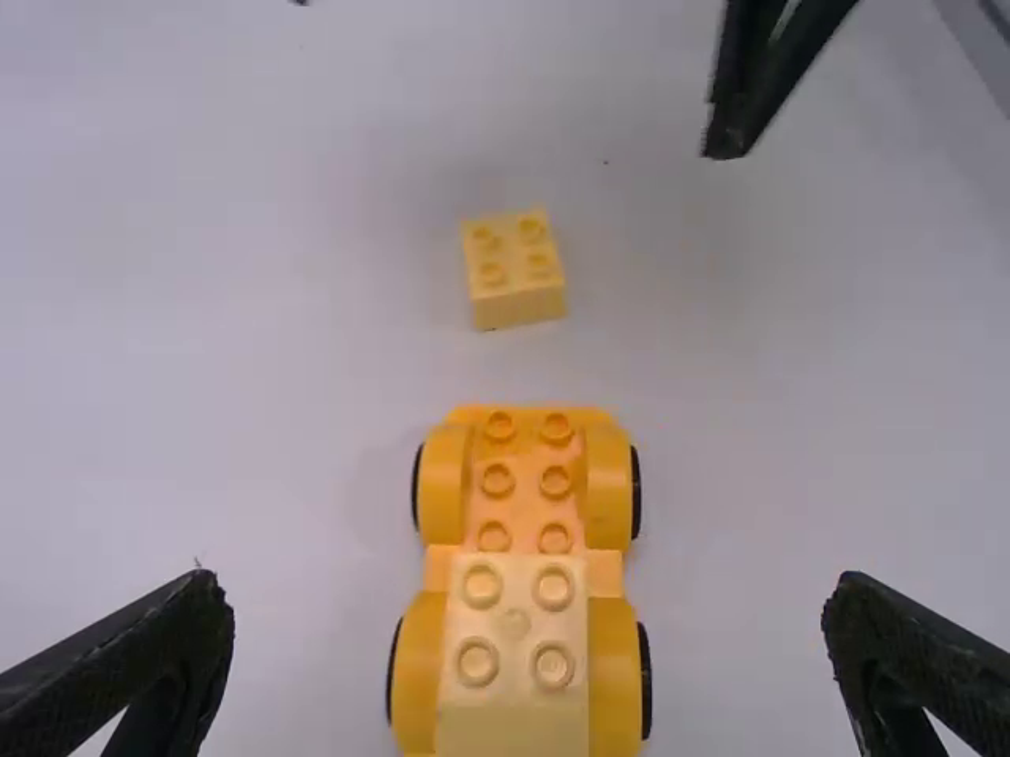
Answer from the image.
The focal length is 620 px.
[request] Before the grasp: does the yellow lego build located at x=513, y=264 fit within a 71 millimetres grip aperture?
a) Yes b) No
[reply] a
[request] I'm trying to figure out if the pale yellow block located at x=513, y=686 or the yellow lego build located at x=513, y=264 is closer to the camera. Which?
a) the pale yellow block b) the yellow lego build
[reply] a
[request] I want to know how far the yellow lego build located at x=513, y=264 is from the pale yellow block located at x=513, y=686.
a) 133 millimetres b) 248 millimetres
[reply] a
